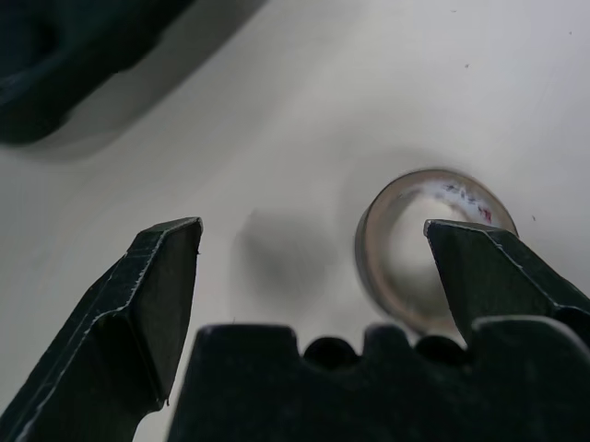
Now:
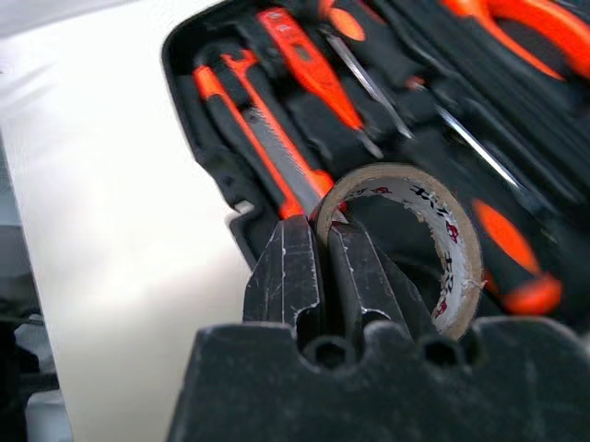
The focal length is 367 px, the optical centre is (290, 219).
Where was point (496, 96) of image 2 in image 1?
out of view
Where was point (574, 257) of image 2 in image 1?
out of view
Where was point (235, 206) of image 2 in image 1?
out of view
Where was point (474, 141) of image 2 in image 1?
out of view
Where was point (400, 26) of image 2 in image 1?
out of view
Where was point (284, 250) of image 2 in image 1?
on the gripper
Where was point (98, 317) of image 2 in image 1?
out of view
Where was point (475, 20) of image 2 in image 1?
out of view
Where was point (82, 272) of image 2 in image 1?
out of view
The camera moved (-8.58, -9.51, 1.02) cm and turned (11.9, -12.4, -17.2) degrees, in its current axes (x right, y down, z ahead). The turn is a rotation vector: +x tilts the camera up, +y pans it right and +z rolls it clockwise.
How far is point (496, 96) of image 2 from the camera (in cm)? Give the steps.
Match in image 1: out of view, so can't triangulate
Estimated depth ~ 18.0 cm
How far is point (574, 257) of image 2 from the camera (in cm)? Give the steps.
Match in image 1: out of view, so can't triangulate
Estimated depth ~ 15.2 cm
